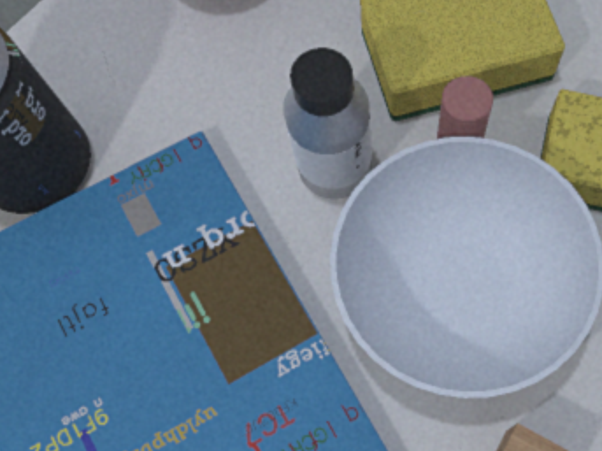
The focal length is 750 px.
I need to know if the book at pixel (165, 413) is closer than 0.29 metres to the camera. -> No.
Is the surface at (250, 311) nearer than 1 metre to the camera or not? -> Yes.
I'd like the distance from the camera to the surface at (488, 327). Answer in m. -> 0.40
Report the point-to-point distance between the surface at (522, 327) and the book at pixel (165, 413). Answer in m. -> 0.20
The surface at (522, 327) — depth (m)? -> 0.40
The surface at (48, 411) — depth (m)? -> 0.41
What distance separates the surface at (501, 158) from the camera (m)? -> 0.40
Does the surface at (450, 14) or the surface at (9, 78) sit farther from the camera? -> surface at (450, 14)
